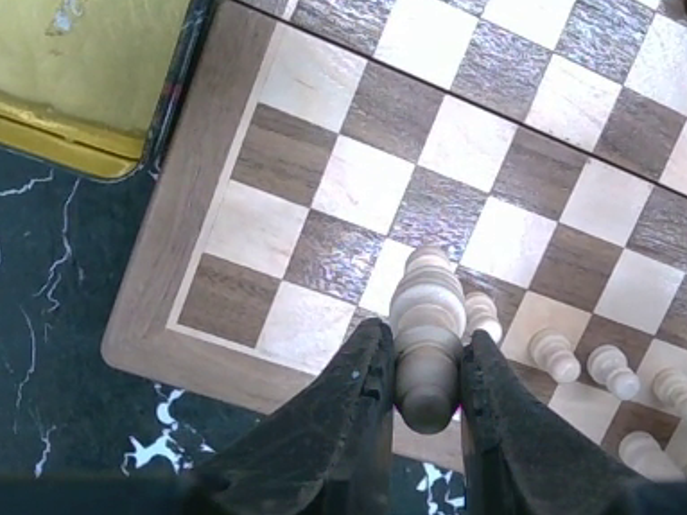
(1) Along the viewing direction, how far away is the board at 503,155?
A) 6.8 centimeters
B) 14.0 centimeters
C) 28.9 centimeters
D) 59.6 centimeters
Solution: C)
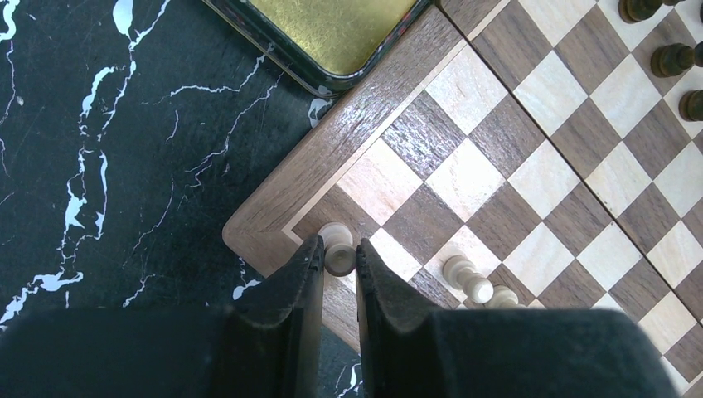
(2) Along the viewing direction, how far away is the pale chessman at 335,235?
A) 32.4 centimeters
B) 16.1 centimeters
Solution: B)
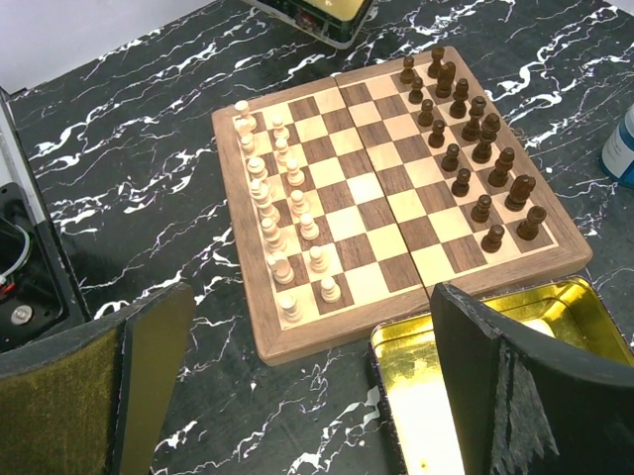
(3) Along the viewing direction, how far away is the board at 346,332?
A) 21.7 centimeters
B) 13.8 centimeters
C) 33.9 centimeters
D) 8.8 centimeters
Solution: C)
